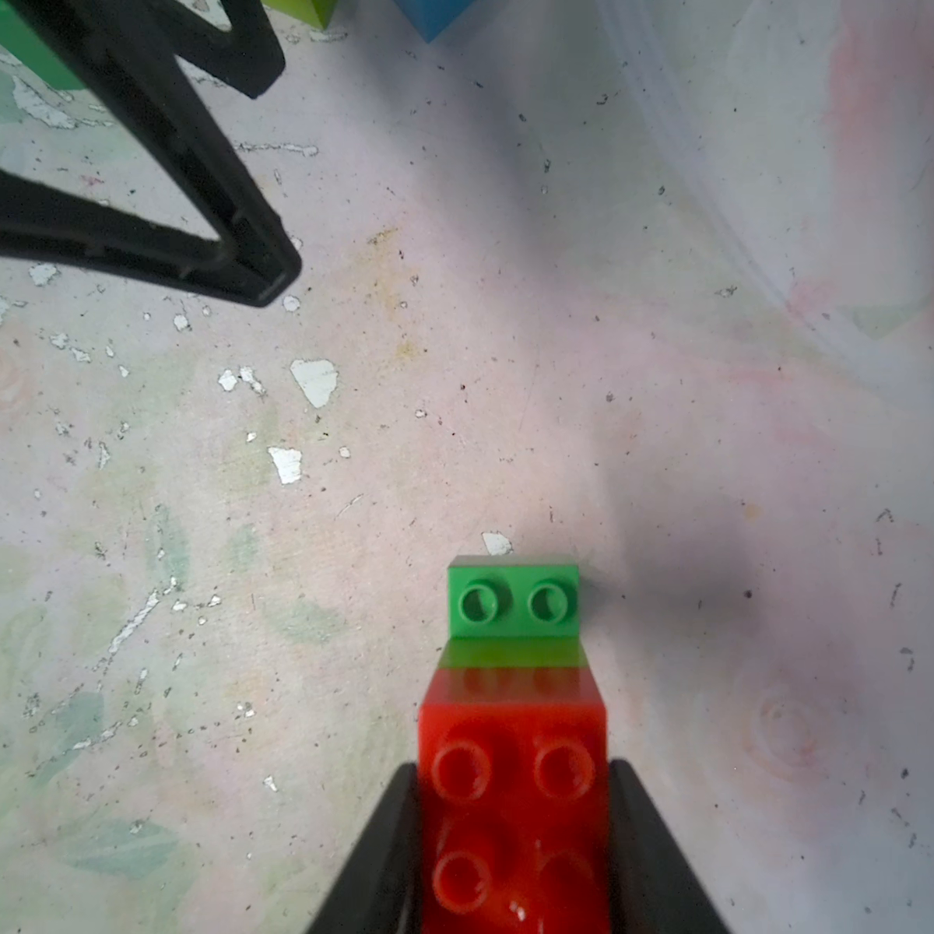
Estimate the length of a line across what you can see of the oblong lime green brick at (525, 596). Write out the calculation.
Actual span ≈ 2.8 cm
Edges: (448, 596), (578, 596)
Apparent span = 578 - 448 = 130 px
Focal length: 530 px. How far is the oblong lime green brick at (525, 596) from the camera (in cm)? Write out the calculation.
Depth = focal length * actual span / apparent span = 530 * 2.8 / 130 = 11.4 cm
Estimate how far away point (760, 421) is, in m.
0.22
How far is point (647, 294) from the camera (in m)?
0.23
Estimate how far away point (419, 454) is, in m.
0.23
